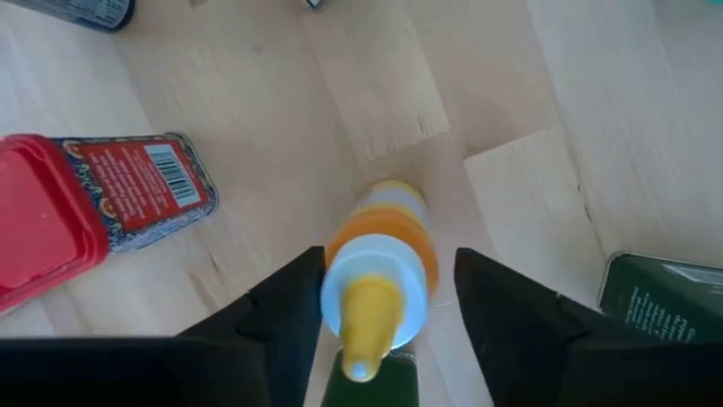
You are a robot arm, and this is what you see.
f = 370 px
Determine the lateral and vertical displacement of the end effector required to align it with the red tin located at x=92, y=204 in the tool frame. Roughly is fine. Say it as you would aloud. Answer: left: four inches and up: one inch
Give the distance from the end effector fingertips to the yellow dropper bottle located at x=376, y=282. Roughly is fine. Say it as you would aloud. Answer: one inch
If I'm looking through this camera, how far away is the red tin located at x=92, y=204? Roughly is fine. Say it as you would aloud. Answer: five inches
